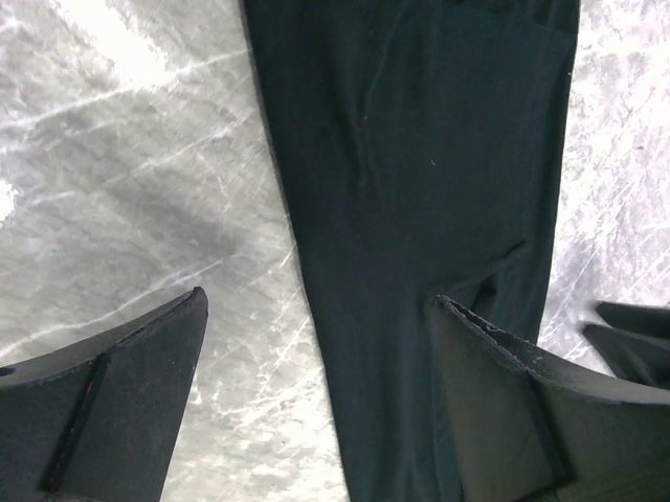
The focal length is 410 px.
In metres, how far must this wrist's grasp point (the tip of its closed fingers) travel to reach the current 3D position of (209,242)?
0.12

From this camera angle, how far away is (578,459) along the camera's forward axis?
0.197 feet

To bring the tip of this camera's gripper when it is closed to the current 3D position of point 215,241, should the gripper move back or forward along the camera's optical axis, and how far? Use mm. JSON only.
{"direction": "forward", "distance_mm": 98}

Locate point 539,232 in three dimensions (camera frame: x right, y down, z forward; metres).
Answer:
(0.212, -0.022, 0.419)

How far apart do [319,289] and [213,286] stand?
79 mm

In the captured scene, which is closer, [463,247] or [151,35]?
[151,35]

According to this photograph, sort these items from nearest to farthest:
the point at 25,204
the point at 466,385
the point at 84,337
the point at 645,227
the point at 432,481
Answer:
the point at 466,385, the point at 25,204, the point at 84,337, the point at 432,481, the point at 645,227

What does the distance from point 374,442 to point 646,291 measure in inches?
21.72

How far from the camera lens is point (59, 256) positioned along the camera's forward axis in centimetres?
20.7

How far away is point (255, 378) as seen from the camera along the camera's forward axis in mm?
299

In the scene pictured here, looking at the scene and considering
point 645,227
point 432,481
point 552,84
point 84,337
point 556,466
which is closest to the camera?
point 556,466

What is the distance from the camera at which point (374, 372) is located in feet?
1.18

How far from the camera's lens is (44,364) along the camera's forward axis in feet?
0.27

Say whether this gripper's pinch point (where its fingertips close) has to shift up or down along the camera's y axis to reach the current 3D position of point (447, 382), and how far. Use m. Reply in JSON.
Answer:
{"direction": "down", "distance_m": 0.023}

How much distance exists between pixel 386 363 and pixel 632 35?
40.2cm

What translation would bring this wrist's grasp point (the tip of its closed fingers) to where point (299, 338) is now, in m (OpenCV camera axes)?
(-0.019, 0.046, 0.159)

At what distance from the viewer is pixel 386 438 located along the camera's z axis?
40.4 centimetres

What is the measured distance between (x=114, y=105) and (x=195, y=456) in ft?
0.79

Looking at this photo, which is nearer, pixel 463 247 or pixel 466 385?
pixel 466 385

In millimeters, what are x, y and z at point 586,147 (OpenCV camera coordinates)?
(266, -111, 426)

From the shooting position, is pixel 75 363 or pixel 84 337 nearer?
pixel 75 363

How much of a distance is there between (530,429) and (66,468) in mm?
85

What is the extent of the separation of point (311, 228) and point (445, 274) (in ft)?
0.48

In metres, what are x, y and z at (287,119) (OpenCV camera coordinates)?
(-0.027, -0.079, 0.243)

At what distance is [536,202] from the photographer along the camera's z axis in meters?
0.40

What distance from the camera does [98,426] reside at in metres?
0.08

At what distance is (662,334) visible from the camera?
1.310ft
